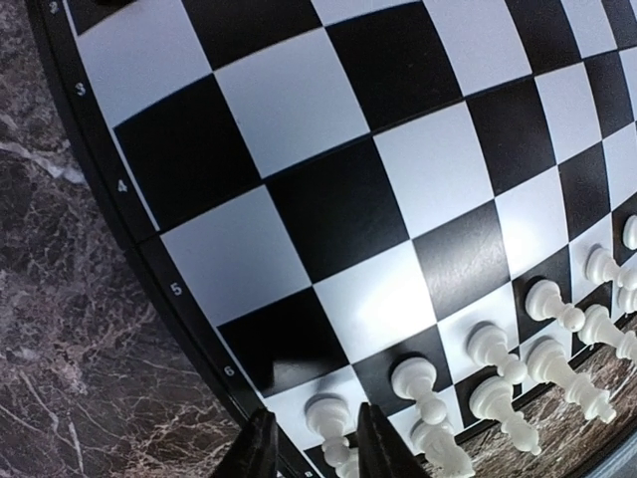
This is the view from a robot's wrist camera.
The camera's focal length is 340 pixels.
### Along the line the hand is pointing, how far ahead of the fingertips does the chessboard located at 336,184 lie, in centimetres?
2.6 centimetres along the approach axis.

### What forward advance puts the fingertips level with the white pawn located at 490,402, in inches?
About 0.5 inches, forward only.

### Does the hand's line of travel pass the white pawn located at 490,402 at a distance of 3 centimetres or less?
no

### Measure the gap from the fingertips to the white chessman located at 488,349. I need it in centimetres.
I estimate 6.2 centimetres.

